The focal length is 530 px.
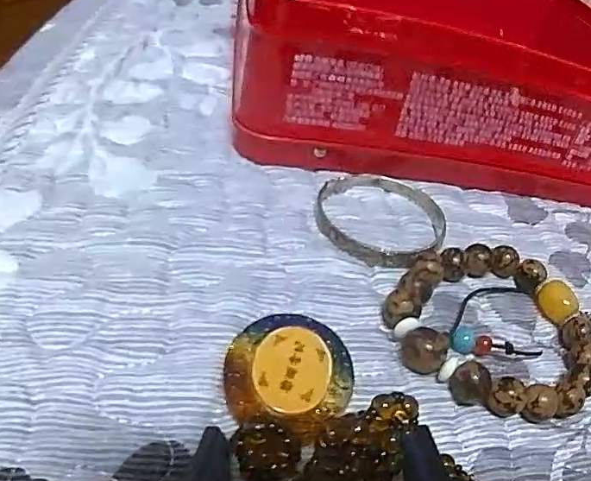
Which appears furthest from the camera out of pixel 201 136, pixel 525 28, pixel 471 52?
pixel 525 28

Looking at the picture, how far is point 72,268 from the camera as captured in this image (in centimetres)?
15.2

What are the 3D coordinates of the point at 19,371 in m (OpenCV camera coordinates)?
(-0.073, 0.033, 0.123)

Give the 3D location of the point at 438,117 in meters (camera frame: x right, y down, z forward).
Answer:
(0.054, -0.048, 0.196)

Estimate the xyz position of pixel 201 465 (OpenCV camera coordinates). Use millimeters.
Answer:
(-18, 42, 92)

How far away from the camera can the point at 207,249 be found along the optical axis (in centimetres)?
16.8

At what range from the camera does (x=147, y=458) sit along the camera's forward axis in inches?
4.48

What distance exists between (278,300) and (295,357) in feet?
0.10

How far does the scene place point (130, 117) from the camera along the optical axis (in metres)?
0.22

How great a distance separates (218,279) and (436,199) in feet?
0.33

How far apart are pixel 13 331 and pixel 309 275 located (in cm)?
9.1

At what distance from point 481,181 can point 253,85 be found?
104 mm

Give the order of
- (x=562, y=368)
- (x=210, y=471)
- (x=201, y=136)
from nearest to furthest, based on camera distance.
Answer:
(x=210, y=471) → (x=562, y=368) → (x=201, y=136)

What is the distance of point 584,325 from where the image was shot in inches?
6.26

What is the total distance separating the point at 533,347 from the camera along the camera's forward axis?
0.525 feet

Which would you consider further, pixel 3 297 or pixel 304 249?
pixel 304 249

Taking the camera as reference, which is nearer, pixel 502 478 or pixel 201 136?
pixel 502 478

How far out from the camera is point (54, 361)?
0.419 ft

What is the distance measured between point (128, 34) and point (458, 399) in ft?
0.87

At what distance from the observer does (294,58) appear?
177mm

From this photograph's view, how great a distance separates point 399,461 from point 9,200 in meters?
0.15

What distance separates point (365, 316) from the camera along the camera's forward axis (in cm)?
15.7

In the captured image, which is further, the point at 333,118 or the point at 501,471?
the point at 333,118
